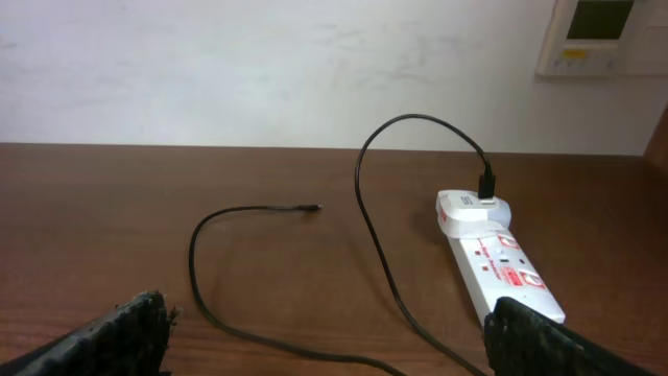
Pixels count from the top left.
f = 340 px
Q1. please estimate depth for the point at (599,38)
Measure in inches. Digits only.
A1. 20.6

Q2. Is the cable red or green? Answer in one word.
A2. Black

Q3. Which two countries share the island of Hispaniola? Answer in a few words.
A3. Haiti and the Dominican Republic

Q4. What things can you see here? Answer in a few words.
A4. Cable, power strip with plug, wall device, gripper fingers

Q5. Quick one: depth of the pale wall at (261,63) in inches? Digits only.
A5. 22.0

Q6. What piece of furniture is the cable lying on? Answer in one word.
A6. Table

